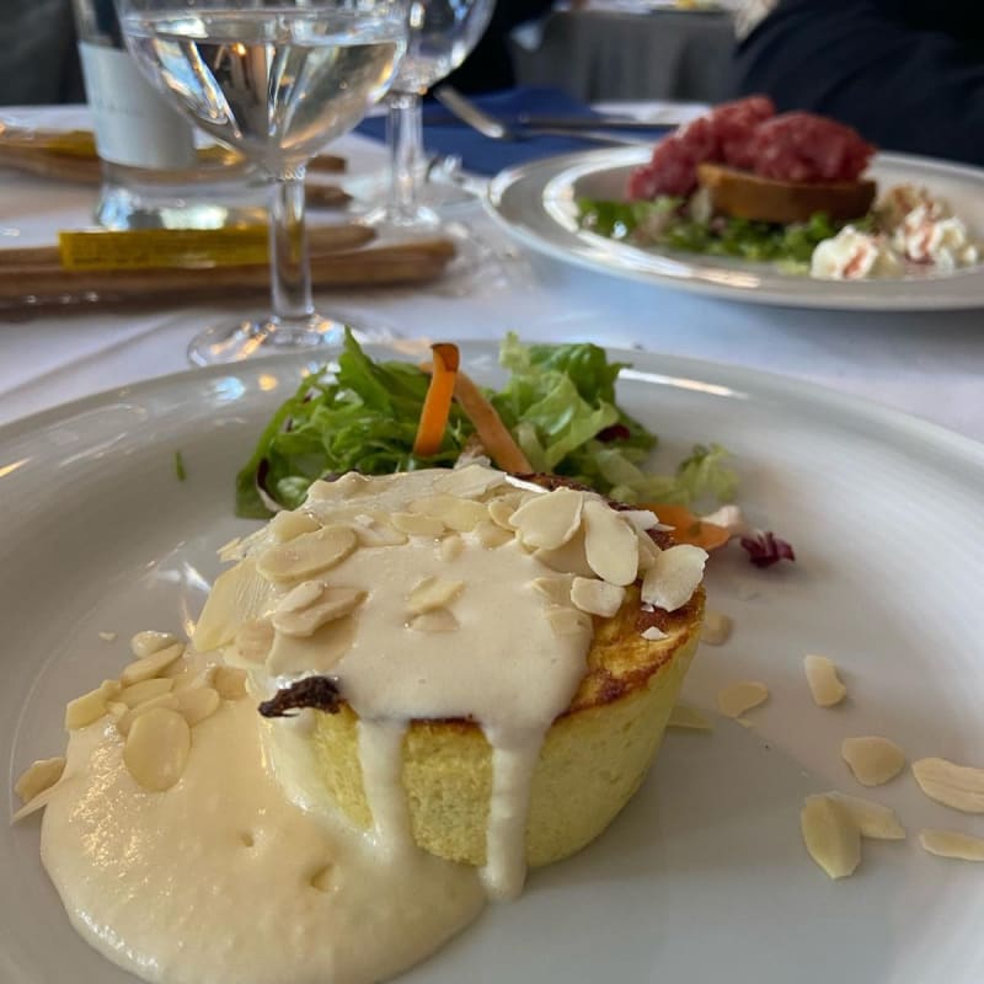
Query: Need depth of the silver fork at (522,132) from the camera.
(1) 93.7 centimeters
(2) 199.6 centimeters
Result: 1
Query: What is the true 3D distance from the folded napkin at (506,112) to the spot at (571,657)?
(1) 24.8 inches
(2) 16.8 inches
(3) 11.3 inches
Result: 1
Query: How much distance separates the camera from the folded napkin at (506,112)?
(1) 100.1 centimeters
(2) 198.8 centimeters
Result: 1
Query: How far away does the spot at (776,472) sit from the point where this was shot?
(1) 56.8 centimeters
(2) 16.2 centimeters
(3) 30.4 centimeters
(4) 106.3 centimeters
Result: 1
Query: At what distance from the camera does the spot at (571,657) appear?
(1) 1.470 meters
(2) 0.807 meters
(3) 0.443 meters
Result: 3
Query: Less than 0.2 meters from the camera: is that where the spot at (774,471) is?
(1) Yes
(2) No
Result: 2
